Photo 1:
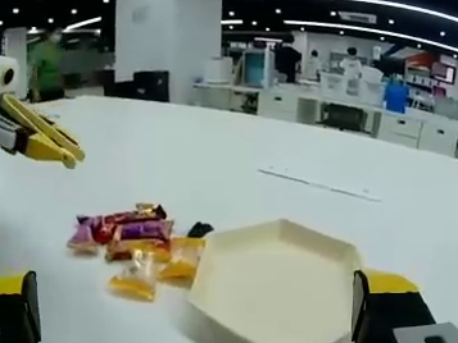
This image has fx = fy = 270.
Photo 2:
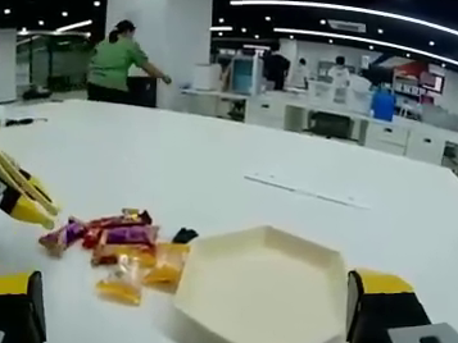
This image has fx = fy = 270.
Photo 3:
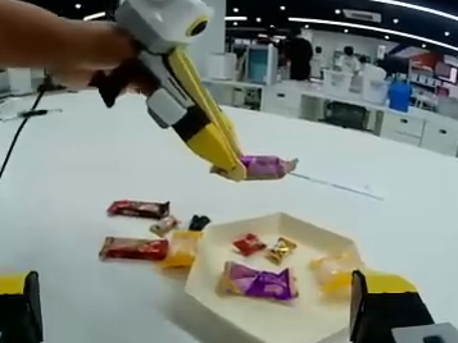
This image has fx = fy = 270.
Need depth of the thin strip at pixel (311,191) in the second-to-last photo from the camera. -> 59.9 cm
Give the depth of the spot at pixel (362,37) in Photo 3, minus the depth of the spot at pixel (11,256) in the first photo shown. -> 489.5 cm
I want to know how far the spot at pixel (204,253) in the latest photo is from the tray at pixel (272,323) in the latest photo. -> 11.3 cm
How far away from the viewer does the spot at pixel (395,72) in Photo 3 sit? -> 470.8 cm
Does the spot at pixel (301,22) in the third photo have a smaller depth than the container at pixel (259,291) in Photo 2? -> No
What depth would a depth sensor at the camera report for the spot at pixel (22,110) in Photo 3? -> 105.3 cm
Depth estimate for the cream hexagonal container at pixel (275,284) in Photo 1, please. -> 29.8 cm
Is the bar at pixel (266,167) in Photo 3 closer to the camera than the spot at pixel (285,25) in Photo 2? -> Yes
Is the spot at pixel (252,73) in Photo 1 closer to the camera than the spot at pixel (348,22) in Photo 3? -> Yes
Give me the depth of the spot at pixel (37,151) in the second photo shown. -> 66.4 cm
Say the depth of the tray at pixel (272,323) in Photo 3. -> 23.7 cm
